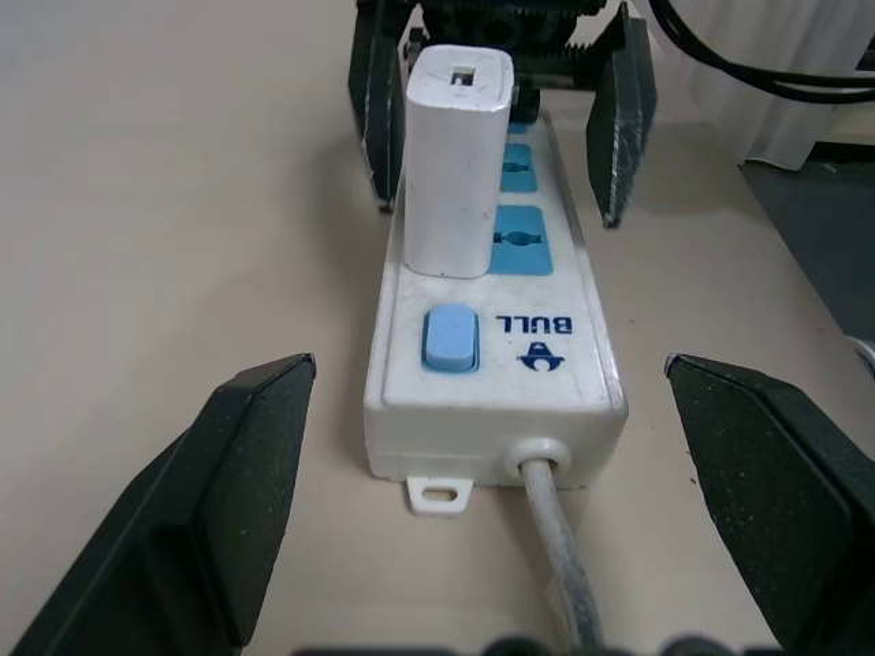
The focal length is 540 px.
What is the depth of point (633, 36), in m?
0.157
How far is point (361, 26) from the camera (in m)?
0.158
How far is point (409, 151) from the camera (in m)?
0.119
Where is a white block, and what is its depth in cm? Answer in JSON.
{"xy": [460, 88], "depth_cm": 11.4}
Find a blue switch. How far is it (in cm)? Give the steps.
Position in the image: (451, 338)
Edges: (424, 338), (477, 338)
Size in pixels = 477 - 424 = 53 px
Actual size: about 1.2 cm
Distance = focal length * actual size / size in pixels = 540 * 1.2 / 53 = 12.2 cm
